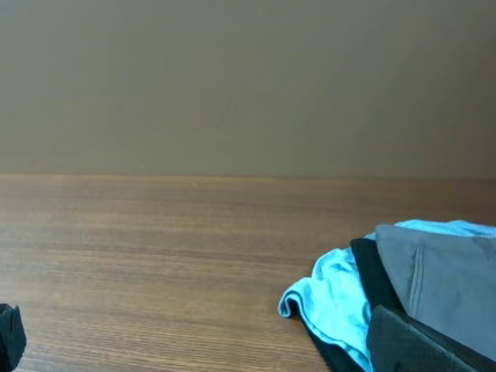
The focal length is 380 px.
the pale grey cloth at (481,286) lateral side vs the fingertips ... Right.
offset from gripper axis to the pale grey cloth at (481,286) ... Right 0.25 metres, down 0.14 metres.
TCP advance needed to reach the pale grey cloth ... 0.19 metres.
